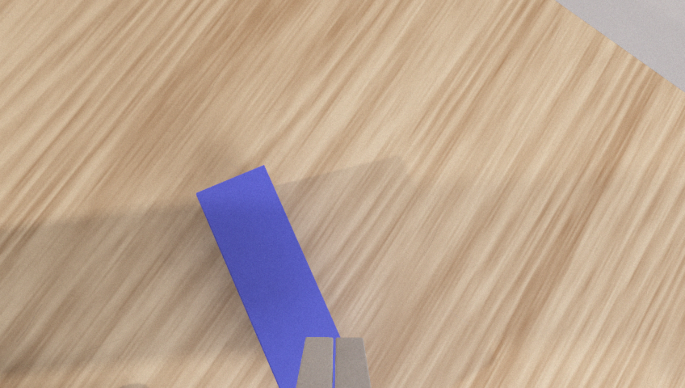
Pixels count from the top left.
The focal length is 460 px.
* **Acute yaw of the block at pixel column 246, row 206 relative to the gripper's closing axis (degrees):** 65
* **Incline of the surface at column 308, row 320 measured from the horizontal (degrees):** 0
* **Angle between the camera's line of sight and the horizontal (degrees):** 79
